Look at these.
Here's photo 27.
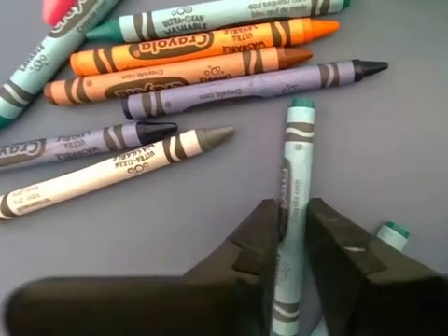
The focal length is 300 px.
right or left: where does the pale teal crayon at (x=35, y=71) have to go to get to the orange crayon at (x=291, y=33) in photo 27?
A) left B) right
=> B
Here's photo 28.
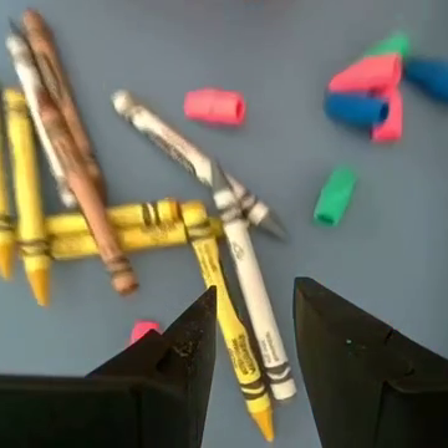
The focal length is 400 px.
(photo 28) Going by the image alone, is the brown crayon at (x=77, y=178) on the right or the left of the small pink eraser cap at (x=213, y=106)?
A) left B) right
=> A
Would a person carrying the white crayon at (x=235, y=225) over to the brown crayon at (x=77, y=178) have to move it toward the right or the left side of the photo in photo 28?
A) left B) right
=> A
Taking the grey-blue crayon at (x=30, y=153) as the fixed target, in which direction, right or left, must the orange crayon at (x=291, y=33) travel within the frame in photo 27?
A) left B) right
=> A
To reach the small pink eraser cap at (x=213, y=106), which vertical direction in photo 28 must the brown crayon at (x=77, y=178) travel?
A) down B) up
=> B
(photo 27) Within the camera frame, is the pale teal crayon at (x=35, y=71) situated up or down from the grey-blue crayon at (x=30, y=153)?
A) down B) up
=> B
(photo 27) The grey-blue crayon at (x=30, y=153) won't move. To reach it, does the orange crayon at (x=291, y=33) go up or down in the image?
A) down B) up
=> A
